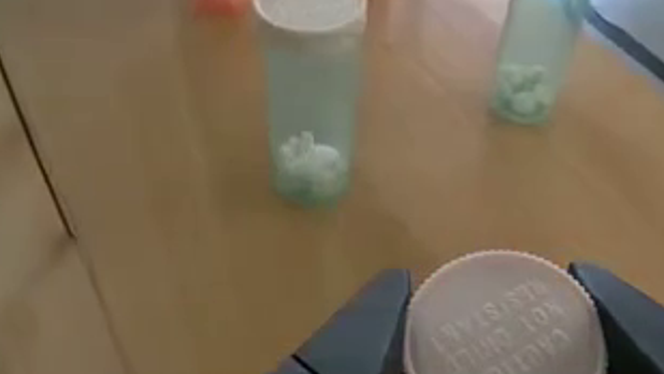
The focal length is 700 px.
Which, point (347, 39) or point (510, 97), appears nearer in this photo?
point (347, 39)

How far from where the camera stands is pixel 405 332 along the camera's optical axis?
8.6 cm

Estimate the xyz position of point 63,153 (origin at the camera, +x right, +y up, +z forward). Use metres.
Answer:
(-0.077, 0.010, 0.215)

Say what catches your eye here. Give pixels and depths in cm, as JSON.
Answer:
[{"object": "shelf", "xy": [9, 196], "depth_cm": 40.1}, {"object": "pink bottle", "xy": [506, 351], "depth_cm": 8.5}]

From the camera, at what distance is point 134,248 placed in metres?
0.192

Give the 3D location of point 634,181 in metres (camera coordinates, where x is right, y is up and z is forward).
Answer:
(0.097, 0.002, 0.213)

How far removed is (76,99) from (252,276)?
0.090 metres

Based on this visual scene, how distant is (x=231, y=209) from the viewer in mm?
202

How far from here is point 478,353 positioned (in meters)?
0.085

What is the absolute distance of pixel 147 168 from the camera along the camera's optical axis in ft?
0.695

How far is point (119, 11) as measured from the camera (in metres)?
0.265

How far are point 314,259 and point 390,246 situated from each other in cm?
2.1

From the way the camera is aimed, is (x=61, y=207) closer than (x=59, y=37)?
Yes

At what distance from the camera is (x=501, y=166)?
0.216m

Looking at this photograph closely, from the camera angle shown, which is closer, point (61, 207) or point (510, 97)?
point (61, 207)

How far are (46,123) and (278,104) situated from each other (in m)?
0.084

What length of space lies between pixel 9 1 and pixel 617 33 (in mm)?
2011

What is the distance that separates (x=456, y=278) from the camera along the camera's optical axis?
0.301 feet
